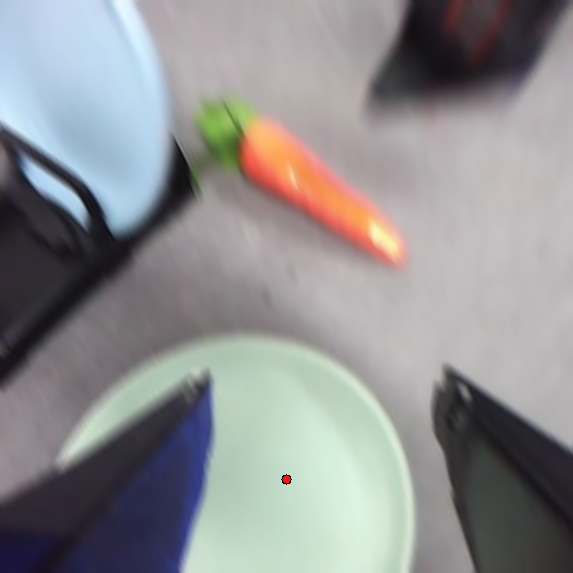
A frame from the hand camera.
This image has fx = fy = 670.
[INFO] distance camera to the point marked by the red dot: 0.376 meters.
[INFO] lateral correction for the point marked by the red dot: Left.
